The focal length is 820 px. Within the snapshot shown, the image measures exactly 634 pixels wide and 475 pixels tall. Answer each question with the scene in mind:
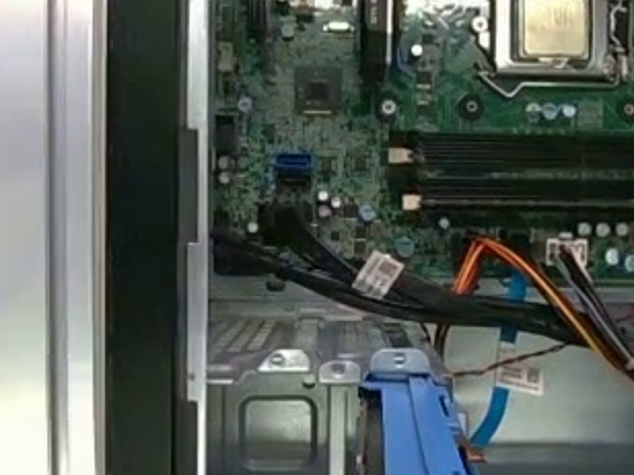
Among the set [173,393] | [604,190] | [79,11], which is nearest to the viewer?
[173,393]

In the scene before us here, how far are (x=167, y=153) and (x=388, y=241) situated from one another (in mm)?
172

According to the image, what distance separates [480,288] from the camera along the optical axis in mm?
357

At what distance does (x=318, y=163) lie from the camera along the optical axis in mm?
380

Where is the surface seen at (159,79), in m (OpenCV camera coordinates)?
(-0.042, -0.043, 0.225)

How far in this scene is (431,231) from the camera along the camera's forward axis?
377mm

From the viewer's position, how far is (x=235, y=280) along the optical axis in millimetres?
392

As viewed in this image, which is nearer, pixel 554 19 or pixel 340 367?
pixel 340 367

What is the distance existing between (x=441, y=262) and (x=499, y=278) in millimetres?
33

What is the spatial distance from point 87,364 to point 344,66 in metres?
0.19

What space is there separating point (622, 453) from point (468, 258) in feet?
0.47

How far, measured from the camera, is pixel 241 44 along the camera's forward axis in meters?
0.38

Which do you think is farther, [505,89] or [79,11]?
[79,11]

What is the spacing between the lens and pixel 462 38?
378 mm

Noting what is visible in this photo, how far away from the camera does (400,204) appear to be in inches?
14.84

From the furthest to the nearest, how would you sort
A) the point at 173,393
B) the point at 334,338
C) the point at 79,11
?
1. the point at 79,11
2. the point at 334,338
3. the point at 173,393

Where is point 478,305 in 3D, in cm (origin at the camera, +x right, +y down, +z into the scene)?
(6.4, 2.7, 32.0)

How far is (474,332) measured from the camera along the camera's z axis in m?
0.34

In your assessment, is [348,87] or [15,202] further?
[15,202]

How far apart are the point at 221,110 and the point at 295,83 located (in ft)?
0.12

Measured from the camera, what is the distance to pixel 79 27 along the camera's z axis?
403 millimetres

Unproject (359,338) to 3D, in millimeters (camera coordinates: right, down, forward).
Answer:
(16, 37, 304)

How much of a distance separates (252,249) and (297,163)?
2.00 inches
